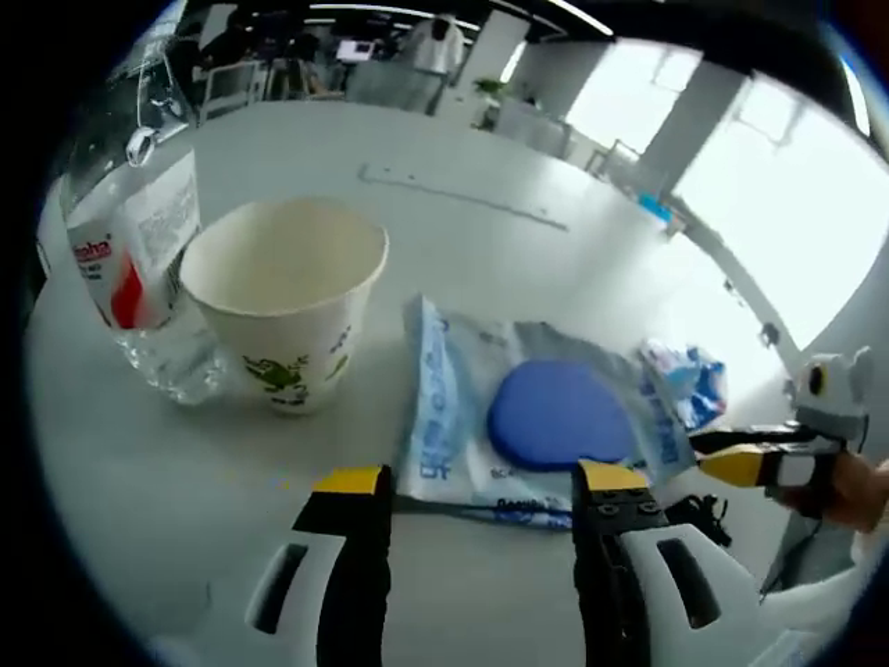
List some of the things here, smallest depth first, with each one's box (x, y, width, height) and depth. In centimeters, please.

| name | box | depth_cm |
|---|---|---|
| white paper cup | [181, 199, 208, 215] | 11.0 |
| crumpled blue white wrapper | [397, 297, 298, 231] | 12.5 |
| blue oval object | [488, 360, 147, 111] | 15.9 |
| crumpled blue white wrapper | [639, 339, 87, 93] | 20.6 |
| white chair | [495, 99, 76, 61] | 111.6 |
| white chair | [585, 140, 55, 48] | 137.5 |

